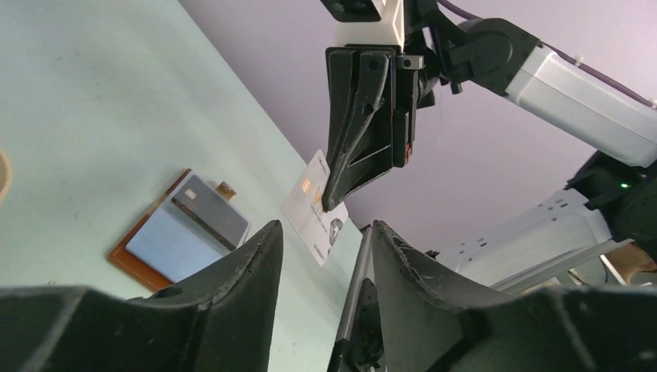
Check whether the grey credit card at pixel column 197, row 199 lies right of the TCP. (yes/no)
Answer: no
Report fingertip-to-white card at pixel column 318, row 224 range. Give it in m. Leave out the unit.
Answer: 0.105
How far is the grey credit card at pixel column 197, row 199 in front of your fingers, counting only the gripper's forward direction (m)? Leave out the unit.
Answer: 0.137
